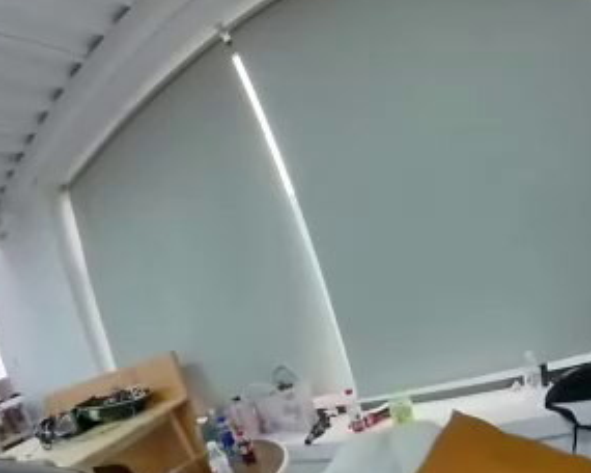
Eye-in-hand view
Q1. Is the distance from the camera to the spot at 384,310 greater than the distance to the spot at 171,191?
A1. No

Q2. What's the camera depth reading for the spot at 507,191? [m] Just the number.
A2. 1.20

Q3. If I'm looking through this camera, how far away is the spot at 133,328? [m] Just the number.
A3. 1.94

